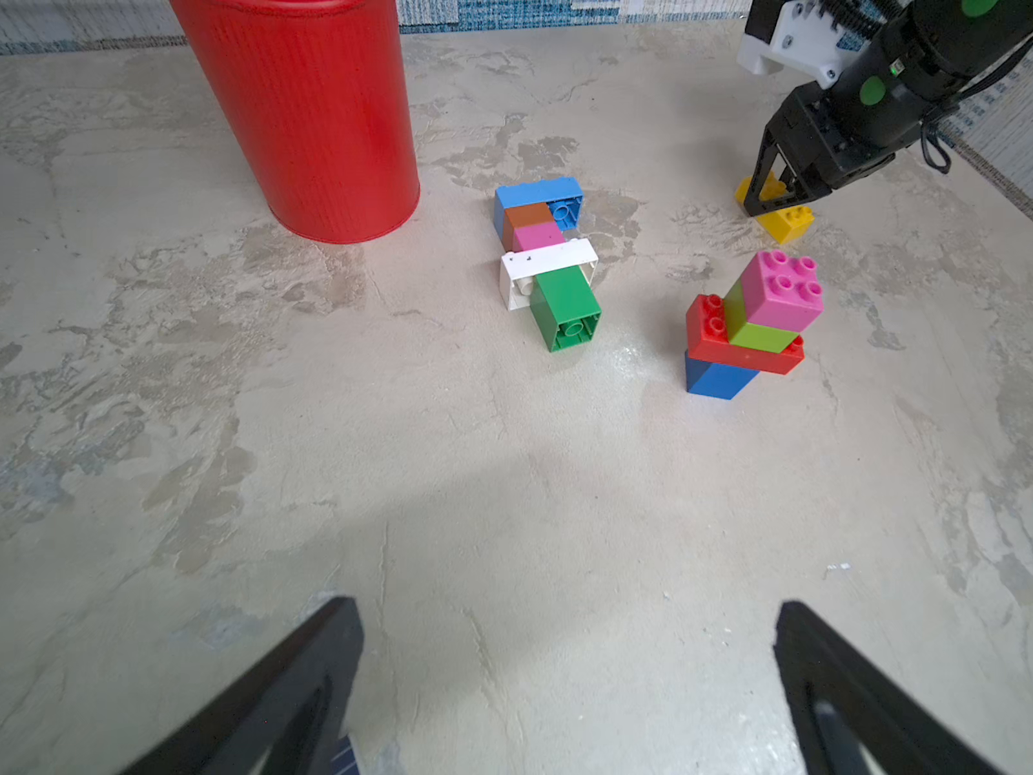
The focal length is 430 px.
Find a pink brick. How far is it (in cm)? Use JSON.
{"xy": [784, 302], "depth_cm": 22.0}
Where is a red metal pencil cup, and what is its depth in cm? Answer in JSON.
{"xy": [302, 62], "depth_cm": 21.4}
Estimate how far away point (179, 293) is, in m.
0.27
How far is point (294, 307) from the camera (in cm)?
27.6
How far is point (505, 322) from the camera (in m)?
0.30
